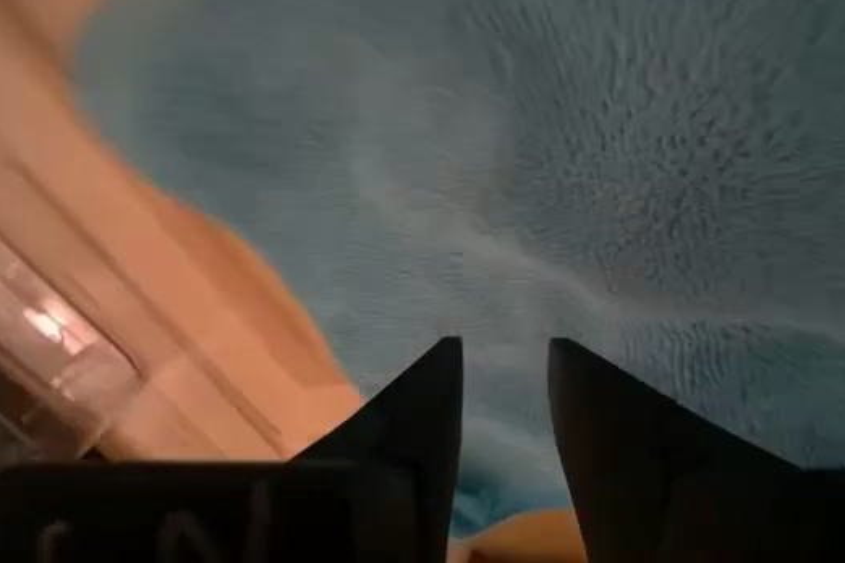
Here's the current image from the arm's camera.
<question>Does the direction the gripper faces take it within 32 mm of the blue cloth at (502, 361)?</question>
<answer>Yes</answer>
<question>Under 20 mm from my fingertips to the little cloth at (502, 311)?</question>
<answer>No</answer>
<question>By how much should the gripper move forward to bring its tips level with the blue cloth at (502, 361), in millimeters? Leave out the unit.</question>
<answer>39</answer>
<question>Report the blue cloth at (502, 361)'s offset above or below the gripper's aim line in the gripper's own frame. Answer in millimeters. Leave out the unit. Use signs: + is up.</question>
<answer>-20</answer>
